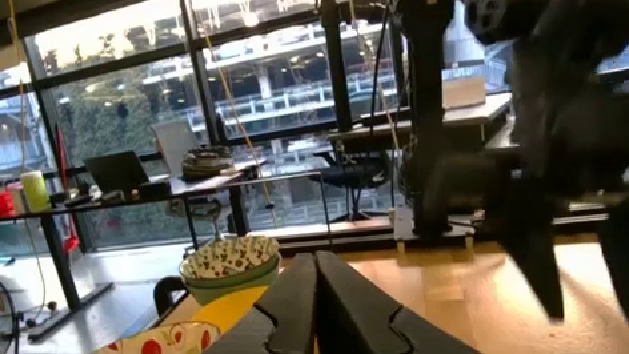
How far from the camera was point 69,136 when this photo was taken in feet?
11.284

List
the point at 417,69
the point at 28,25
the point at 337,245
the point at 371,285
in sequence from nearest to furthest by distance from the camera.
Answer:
the point at 371,285, the point at 417,69, the point at 337,245, the point at 28,25

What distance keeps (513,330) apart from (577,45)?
1.024ft

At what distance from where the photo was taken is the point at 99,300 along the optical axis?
2821 mm

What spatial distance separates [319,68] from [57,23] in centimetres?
206.5

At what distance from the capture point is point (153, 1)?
3234mm

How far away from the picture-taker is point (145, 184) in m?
2.335

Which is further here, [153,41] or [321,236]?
[153,41]

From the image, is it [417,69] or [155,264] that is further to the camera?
[155,264]

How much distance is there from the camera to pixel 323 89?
3.301m

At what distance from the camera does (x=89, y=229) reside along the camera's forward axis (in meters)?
3.454

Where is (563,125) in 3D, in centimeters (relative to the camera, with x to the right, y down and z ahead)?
(16.2, -3.3, 29.9)

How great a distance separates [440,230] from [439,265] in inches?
3.85

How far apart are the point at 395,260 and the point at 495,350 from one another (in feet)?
0.884

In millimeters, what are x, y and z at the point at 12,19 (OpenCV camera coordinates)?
(-2305, -1209, 3124)

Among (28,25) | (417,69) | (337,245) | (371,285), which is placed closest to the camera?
(371,285)

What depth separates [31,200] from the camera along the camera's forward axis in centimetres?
228.0

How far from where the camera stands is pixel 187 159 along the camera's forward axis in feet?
8.341

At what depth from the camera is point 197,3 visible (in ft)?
10.544

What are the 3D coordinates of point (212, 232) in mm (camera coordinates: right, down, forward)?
(-706, 381, 2903)

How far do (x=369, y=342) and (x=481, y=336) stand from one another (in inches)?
18.41

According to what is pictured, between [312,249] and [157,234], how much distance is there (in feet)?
9.646
